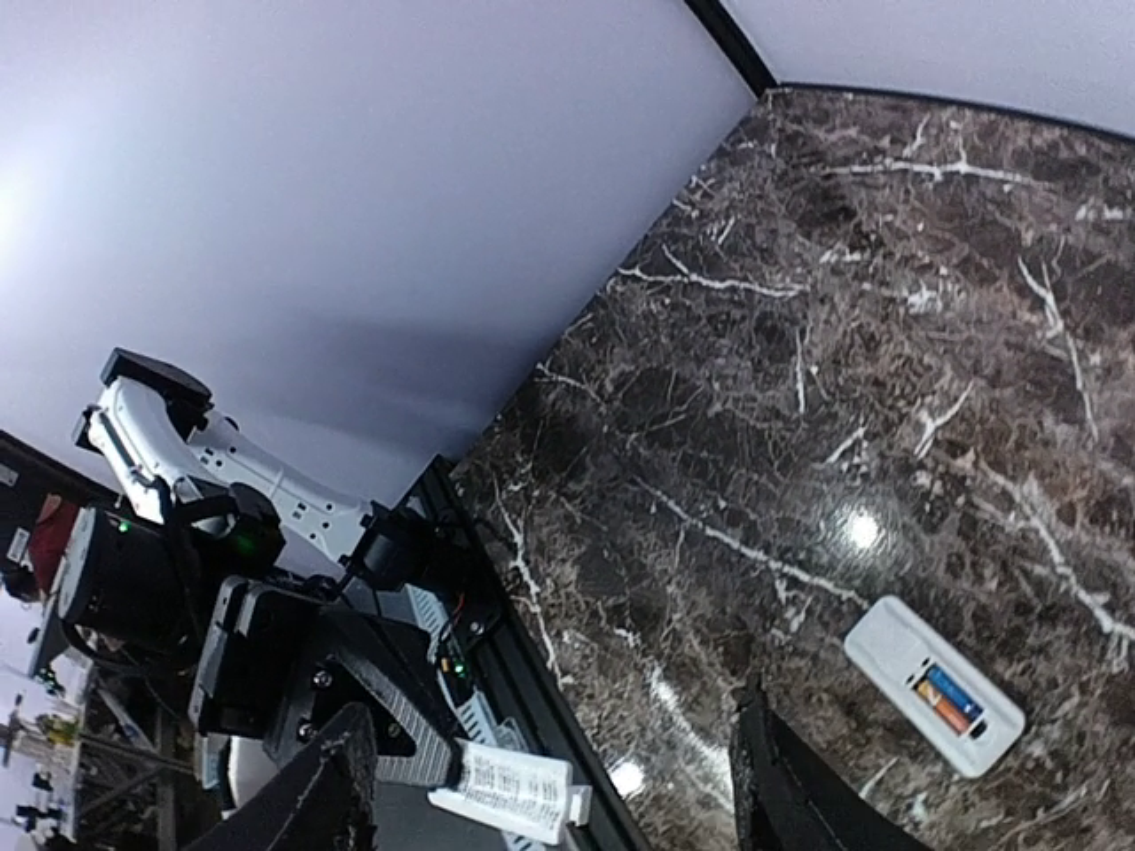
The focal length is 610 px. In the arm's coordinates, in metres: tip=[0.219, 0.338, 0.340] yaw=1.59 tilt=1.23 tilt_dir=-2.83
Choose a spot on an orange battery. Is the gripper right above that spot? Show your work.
Orange battery: pixel (928, 692)
Spot straight below the gripper: (903, 767)
Gap right in the image ≈ 0.028 m
Gap up in the image ≈ 0.040 m
Image right, in the arm's axes = (cos(yaw), sin(yaw)) = (cos(1.59), sin(1.59)) = (-0.019, 1.000)
Image up, in the arm's axes = (-sin(yaw), cos(yaw)) = (-1.000, -0.019)
Move = gap right · image right + gap up · image up = 0.028 · (-0.019, 1.000) + 0.040 · (-1.000, -0.019) = (-0.041, 0.027) m
Target = tip + move = (0.219, 0.338) + (-0.041, 0.027) = (0.178, 0.365) m
Length of the move = √((-0.041)² + 0.027²) = 0.049 m
Lined up (within 0.02 m)? 0.049 ≥ 0.02, so no
